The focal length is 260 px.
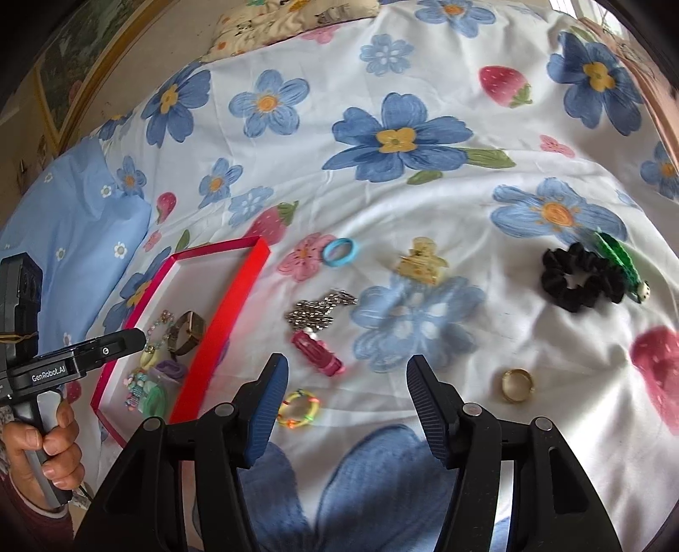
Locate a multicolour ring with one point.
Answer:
(299,409)

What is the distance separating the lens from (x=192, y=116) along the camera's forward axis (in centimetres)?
45.3

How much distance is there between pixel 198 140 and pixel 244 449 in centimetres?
69.2

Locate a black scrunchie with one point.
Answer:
(582, 276)

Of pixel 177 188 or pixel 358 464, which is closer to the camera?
pixel 358 464

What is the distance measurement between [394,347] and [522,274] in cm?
12.7

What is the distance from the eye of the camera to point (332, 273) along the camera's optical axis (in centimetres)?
27.2

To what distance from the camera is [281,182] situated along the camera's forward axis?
47.7 centimetres

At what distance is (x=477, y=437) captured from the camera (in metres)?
0.061

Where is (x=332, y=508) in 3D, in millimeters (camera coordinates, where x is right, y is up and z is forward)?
(-6, -122, 109)

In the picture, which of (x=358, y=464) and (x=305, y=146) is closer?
(x=358, y=464)

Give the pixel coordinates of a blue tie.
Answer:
(338, 251)

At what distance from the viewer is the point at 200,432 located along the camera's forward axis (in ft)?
0.203

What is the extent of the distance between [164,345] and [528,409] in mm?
374

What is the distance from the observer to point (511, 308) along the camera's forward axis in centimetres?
17.2

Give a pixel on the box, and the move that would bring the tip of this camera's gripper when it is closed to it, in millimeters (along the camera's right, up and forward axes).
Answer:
(238,297), offset (-112, 30, 129)

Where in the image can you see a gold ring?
(517, 384)

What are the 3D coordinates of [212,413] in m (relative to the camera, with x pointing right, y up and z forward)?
(-0.043, -0.040, 0.071)

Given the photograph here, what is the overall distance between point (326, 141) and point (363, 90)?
5.45 inches

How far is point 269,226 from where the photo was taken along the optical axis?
0.400 meters

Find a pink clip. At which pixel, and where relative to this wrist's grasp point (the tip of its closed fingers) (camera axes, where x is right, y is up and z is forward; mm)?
(318, 352), offset (-21, -12, 73)

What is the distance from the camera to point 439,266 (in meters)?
0.215
